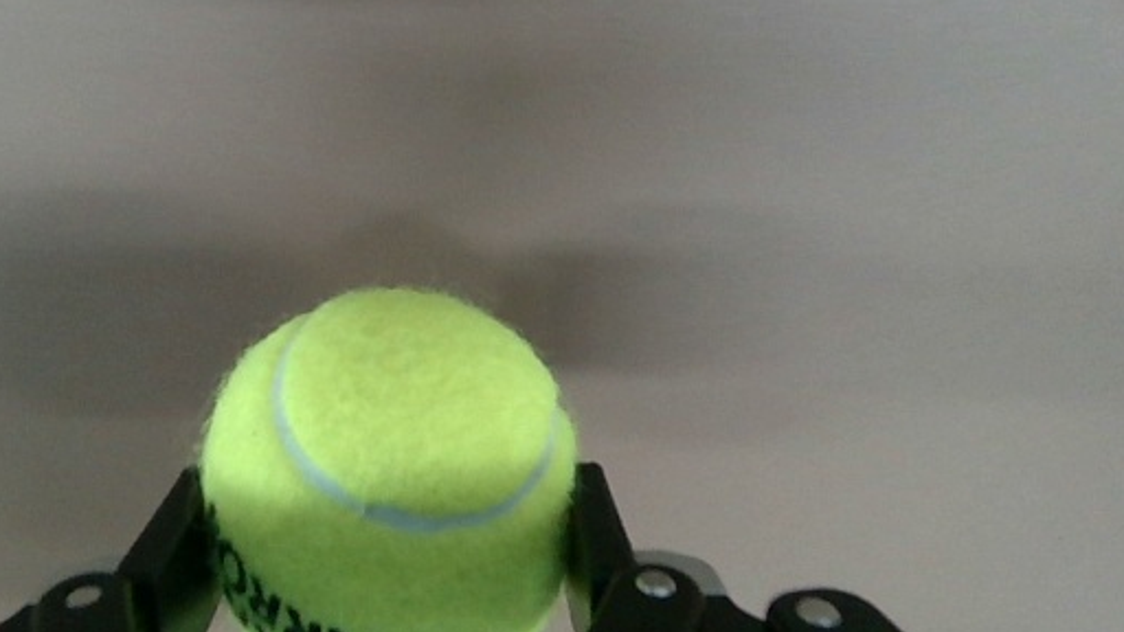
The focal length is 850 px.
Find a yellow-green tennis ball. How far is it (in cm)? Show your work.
Location: (387, 457)
Edges: (205, 495), (569, 495)
Size in pixels = 569 − 205 = 364 px
True size ≈ 5.8 cm
Depth = focal length × true size ÷ size in pixels = 850 × 5.8 ÷ 364 = 13.5 cm
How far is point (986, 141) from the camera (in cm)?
18.7
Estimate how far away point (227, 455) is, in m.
0.133
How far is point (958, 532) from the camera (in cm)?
22.9
